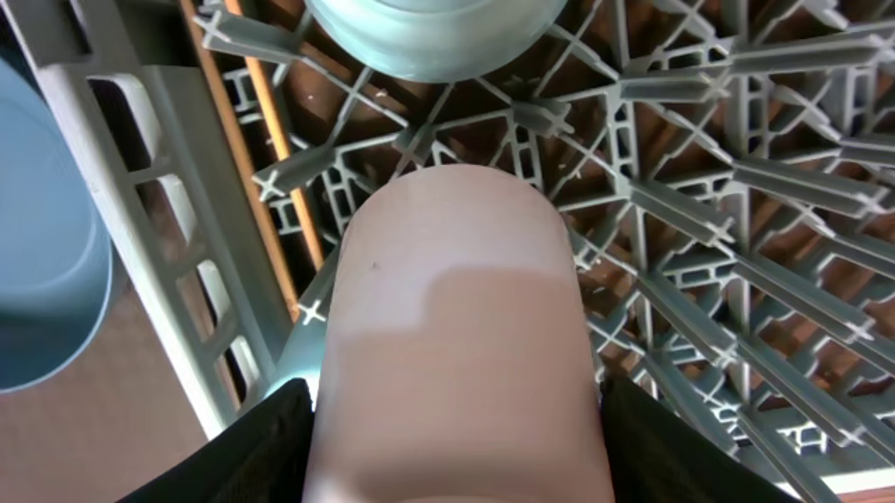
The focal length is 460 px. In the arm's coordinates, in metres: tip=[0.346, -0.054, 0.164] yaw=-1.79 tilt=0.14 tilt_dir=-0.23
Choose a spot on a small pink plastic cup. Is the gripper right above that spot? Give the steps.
Small pink plastic cup: at (448, 295)
Where the gripper would land: (444, 228)
Offset right in the image ≈ 0.001 m
Offset up in the image ≈ 0.029 m, after correcting for the viewing angle (in raw pixels, the point is below the landing spot)
Image right, in the arm's axes = (cos(yaw), sin(yaw)) = (cos(-1.79), sin(-1.79)) = (-0.217, -0.976)
Image up, in the arm's axes = (-sin(yaw), cos(yaw)) = (0.976, -0.217)
Move = offset right × image right + offset up × image up = 0.001 × (-0.217, -0.976) + 0.029 × (0.976, -0.217) = (0.028, -0.007) m
Goal = tip + move = (0.346, -0.054) + (0.028, -0.007) = (0.374, -0.061) m
Length of the move = √(0.028² + (-0.007)²) = 0.029 m
Lined up (within 0.02 m)? 0.029 ≥ 0.02, so no
